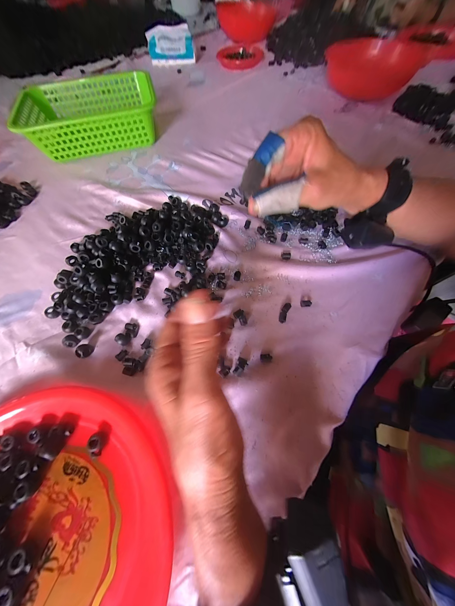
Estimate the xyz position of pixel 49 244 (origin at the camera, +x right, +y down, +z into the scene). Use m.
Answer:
(-0.316, -0.103, 0.344)

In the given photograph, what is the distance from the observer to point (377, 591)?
0.528 feet

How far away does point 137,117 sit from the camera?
1.343 feet

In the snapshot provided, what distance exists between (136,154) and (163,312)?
42.4cm

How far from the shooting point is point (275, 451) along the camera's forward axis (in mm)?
207

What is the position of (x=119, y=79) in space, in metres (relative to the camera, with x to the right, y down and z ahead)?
(-0.264, -0.547, 0.473)

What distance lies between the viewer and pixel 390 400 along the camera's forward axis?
206 mm

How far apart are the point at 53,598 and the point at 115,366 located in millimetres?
190

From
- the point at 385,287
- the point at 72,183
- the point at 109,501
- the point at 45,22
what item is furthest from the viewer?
the point at 45,22

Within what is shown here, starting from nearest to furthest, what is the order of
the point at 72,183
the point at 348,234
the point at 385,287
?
the point at 348,234, the point at 385,287, the point at 72,183

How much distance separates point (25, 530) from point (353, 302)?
0.443 meters

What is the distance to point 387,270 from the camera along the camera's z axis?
0.298 m

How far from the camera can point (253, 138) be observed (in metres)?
0.458

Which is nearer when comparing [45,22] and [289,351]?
[289,351]

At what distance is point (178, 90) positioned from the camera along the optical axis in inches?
22.61

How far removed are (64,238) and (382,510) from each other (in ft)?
1.822

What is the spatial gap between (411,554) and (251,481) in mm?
125

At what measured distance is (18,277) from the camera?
31.7cm

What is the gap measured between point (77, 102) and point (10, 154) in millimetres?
208

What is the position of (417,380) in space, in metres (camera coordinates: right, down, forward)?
(0.201, 0.082, 0.205)

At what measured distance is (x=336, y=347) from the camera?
0.248m

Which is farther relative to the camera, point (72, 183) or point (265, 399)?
point (72, 183)

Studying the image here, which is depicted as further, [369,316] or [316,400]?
[369,316]
